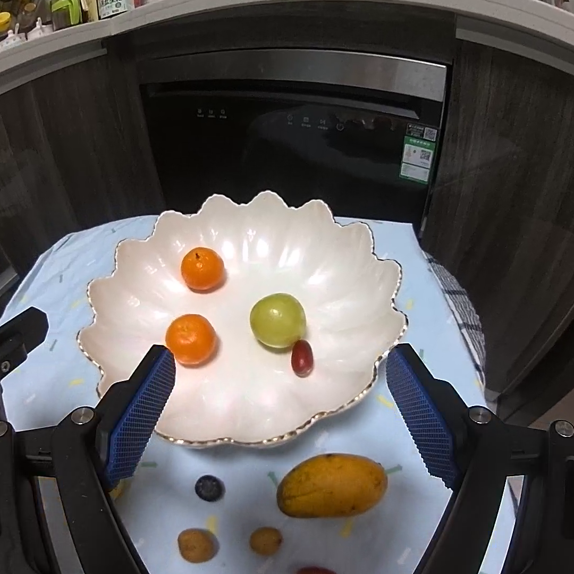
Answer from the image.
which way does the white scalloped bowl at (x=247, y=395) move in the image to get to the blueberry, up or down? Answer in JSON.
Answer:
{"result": "down"}
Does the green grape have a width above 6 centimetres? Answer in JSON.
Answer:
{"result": false}
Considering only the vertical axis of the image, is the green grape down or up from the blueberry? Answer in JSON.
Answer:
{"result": "up"}
